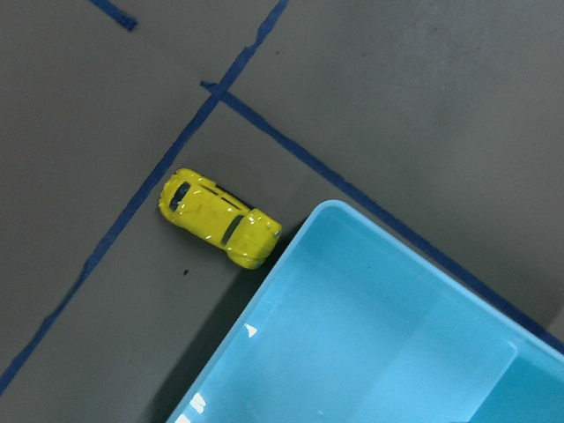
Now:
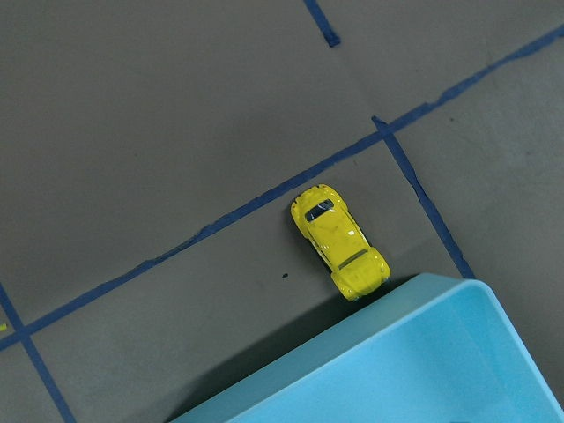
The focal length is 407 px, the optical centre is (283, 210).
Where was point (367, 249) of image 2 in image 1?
[244, 214]
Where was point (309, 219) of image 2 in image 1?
[174, 209]
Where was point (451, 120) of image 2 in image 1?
[277, 53]
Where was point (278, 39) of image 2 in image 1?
[75, 44]
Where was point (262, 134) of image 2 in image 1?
[101, 145]
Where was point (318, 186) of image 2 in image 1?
[176, 172]
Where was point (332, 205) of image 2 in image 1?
[189, 186]
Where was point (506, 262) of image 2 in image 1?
[386, 167]
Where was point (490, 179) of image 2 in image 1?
[338, 95]
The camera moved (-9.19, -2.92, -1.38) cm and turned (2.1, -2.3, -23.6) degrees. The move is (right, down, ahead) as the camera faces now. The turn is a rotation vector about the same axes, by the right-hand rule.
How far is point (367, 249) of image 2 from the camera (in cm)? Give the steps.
Same point in image 1: (244, 214)
Lens distortion: small
Corrected for the turn = (244, 214) rotated by (-2.1, 2.3, 23.6) degrees = (259, 216)
Shift in x = 259 - 367 = -108 px
Pixels from centre = 259 - 283 = -24 px
Depth = (focal length · move right - pixels from centre · move ahead) / shift = (407 · (-9.19) - (-24) · (-1.38)) / (-108) = (-3740.33 - 33.12) / (-108) = -3773.45 / (-108) = 34.9 cm
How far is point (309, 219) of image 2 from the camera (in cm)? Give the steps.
Same point in image 1: (174, 209)
Lens distortion: small
Corrected for the turn = (174, 209) rotated by (-2.1, 2.3, 23.6) degrees = (197, 184)
Shift in x = 197 - 309 = -112 px
Pixels from centre = 197 - 283 = -86 px
Depth = (focal length · move right - pixels from centre · move ahead) / shift = (407 · (-9.19) - (-86) · (-1.38)) / (-112) = (-3740.33 - 118.68) / (-112) = -3859.01 / (-112) = 34.5 cm
